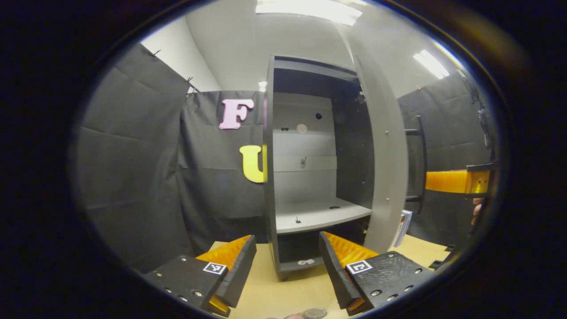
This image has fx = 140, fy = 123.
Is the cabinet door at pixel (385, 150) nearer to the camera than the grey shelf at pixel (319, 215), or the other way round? The nearer one is the cabinet door.
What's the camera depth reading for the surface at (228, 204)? 91 cm, roughly.
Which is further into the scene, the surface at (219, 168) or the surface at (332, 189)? The farther one is the surface at (219, 168).
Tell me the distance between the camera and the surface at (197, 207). Looks like 85 cm.
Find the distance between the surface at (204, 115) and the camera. Close to 98 cm.
